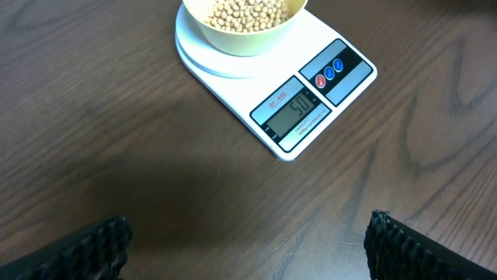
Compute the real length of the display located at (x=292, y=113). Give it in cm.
5.0 cm.

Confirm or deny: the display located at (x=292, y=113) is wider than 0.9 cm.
Yes.

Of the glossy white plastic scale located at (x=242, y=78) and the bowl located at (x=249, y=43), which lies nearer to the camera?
The bowl.

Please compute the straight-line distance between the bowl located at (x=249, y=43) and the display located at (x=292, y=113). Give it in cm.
7.8 cm.

